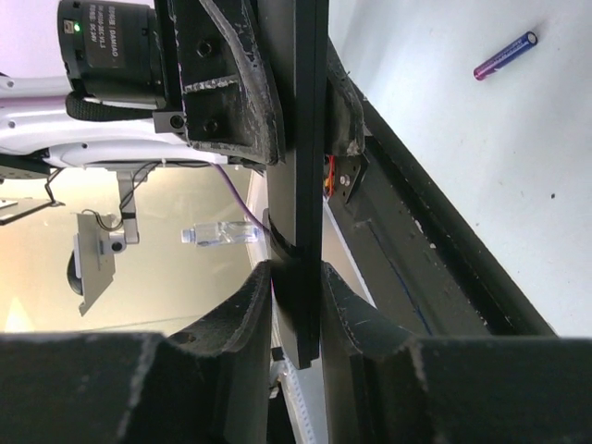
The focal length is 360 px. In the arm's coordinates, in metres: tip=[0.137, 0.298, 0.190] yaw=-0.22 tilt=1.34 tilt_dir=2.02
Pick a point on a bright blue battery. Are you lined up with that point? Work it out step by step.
Bright blue battery: pixel (519, 46)
Going straight down, the gripper lands at: (577, 249)
Gap right in the image ~ -0.027 m
Gap up in the image ~ 0.128 m
Image right, in the arm's axes = (cos(yaw), sin(yaw)) = (cos(-0.22), sin(-0.22)) = (0.976, -0.218)
Image up, in the arm's axes = (-sin(yaw), cos(yaw)) = (0.218, 0.976)
Move = gap right * image right + gap up * image up = -0.027 * (0.976, -0.218) + 0.128 * (0.218, 0.976) = (0.002, 0.131) m
New position = tip + move = (0.137, 0.298) + (0.002, 0.131) = (0.139, 0.429) m
Length of the move = sqrt(0.002**2 + 0.131**2) = 0.131 m
Lined up (within 0.02 m)? 0.131 >= 0.02, so no
